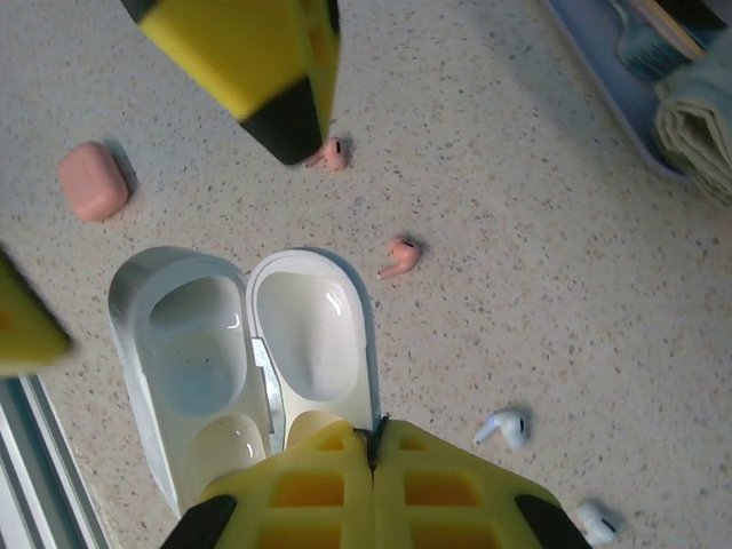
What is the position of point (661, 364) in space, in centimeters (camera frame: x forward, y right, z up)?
(26.1, 17.3, -5.0)

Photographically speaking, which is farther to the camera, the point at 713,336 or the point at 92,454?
the point at 92,454

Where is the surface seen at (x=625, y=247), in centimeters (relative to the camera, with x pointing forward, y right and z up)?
(27.3, 15.8, 1.9)

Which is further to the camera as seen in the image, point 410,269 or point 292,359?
point 410,269

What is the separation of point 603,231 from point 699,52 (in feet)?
0.397

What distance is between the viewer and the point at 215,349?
8.2cm

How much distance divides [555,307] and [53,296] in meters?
0.373

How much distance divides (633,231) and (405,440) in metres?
0.255

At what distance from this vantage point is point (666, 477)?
0.832 ft

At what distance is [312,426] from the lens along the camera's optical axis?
8.4cm

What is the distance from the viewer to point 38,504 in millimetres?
329

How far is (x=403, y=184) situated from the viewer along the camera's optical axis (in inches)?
12.06

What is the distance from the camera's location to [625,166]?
0.279 metres

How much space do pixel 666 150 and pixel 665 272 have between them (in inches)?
2.82

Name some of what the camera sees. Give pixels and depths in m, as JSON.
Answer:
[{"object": "folded towel", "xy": [698, 114], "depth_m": 0.217}, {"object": "tray", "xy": [623, 74], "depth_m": 0.281}, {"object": "white charging case", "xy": [309, 326], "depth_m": 0.076}]

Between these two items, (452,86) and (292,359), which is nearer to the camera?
(292,359)

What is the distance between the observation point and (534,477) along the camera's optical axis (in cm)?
26.7

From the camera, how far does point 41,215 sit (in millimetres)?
363
